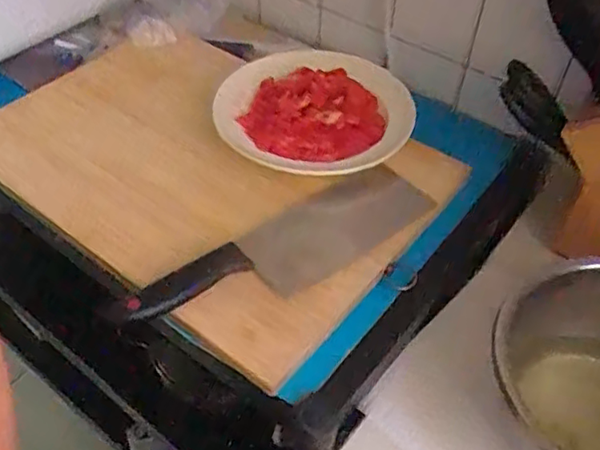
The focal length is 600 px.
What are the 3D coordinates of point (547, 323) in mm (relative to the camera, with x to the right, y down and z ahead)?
(212, 84, 522)

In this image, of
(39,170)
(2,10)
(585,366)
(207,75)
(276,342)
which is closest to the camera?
(276,342)

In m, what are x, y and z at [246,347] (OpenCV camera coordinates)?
(-0.041, 0.093, 0.460)

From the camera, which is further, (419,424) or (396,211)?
(396,211)

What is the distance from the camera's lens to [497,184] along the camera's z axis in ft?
2.136

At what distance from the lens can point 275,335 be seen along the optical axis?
0.465m

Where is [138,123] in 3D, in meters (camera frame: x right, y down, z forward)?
(-0.166, -0.105, 0.618)

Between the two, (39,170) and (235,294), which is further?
(39,170)

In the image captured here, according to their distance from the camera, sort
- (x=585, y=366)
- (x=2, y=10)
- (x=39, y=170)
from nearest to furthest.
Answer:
(x=585, y=366) < (x=39, y=170) < (x=2, y=10)

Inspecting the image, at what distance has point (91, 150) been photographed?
0.599m

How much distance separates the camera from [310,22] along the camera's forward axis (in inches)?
29.58

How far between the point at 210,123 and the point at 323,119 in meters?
0.114

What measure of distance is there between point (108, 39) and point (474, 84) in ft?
1.502

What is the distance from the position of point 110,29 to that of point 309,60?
28.5cm

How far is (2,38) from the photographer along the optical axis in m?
0.736

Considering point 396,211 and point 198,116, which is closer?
point 396,211

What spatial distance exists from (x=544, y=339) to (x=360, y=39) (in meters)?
0.401

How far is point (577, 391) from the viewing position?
20.96 inches

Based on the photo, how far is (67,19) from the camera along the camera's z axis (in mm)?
762

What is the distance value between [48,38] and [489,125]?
551 millimetres

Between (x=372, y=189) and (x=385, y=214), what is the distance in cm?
3.0

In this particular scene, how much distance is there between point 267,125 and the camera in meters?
0.608

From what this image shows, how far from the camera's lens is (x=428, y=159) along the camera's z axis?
2.041 ft
